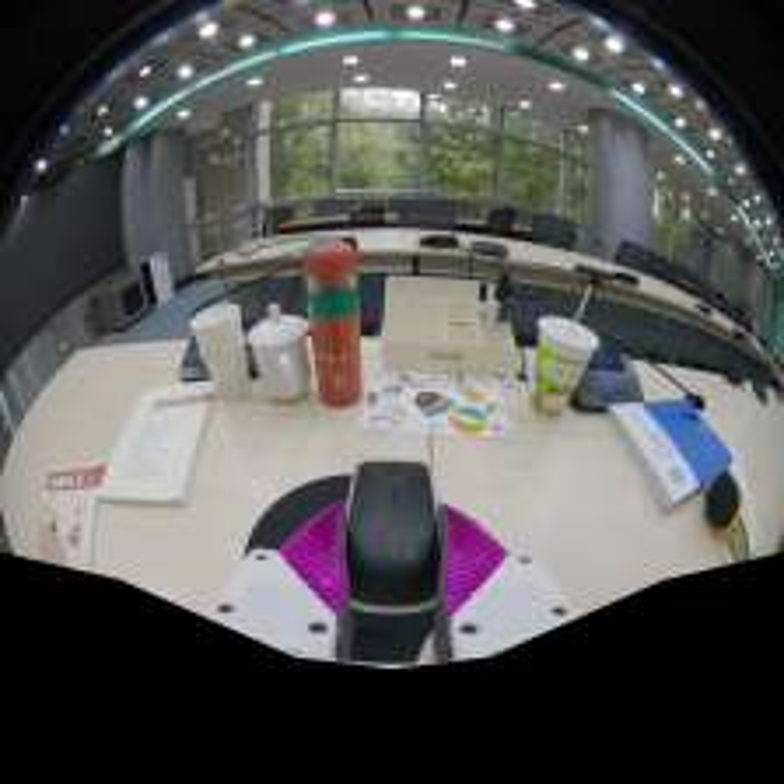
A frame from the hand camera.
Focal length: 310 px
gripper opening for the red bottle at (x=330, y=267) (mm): 57
